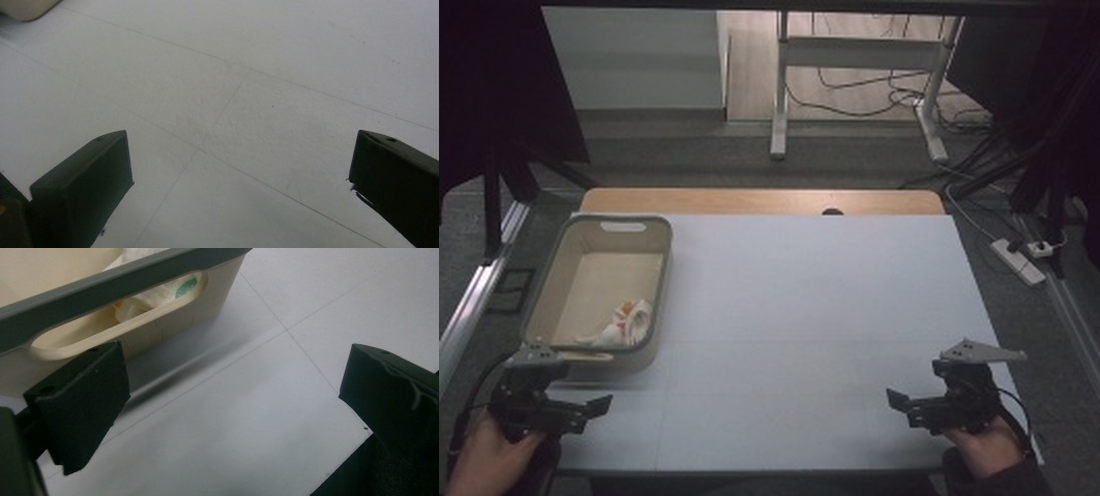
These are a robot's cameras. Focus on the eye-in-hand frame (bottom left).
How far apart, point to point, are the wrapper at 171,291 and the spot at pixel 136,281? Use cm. Looks like 5.6 cm.
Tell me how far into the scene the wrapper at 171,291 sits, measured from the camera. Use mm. Roughly 143 mm from the viewpoint.
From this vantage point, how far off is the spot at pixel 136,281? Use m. Looks like 0.090 m.
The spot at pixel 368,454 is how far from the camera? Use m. Estimated at 0.169 m.
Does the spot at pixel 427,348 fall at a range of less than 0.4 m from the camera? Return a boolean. true
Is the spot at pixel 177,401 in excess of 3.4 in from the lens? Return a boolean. true
